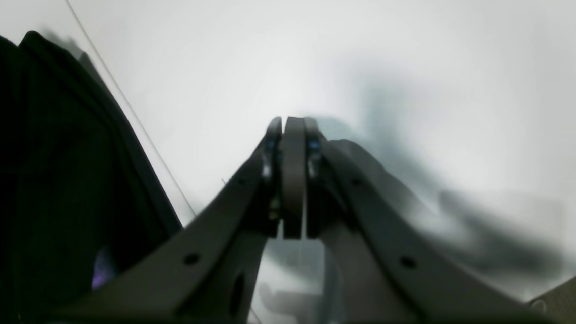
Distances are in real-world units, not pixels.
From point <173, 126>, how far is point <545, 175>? roughly 18.9cm
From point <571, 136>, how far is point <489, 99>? roughly 3.3cm
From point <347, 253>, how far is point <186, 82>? roughly 13.9cm
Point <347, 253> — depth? roughly 7.6cm
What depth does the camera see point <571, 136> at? roughly 10.5cm
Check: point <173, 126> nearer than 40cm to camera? yes
